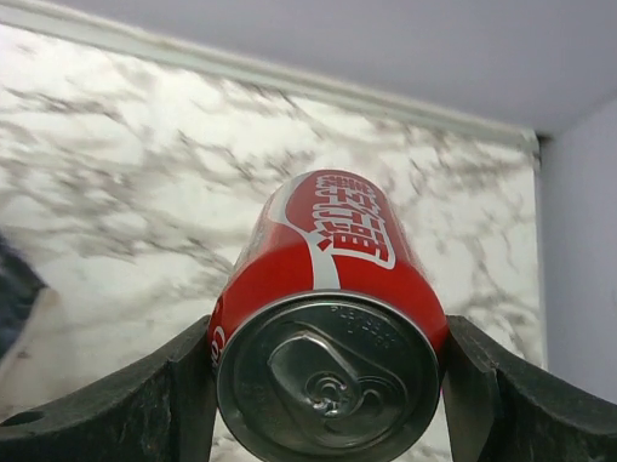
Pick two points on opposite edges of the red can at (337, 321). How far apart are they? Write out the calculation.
Actual size ≈ 5.8 cm
Endpoints: (210, 341), (440, 306)
Size in pixels = √((440 − 210)² + (341 − 306)²) = 233 px
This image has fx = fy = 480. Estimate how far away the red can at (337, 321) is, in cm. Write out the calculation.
Distance from the camera = focal length × actual size ÷ size in pixels = 480 × 5.8 ÷ 233 = 11.9 cm
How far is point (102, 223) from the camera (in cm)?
46.7
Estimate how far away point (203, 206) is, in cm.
50.3
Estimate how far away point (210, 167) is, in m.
0.516
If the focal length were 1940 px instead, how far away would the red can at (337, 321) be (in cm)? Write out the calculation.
Distance from the camera = focal length × actual size ÷ size in pixels = 1940 × 5.8 ÷ 233 = 48.3 cm
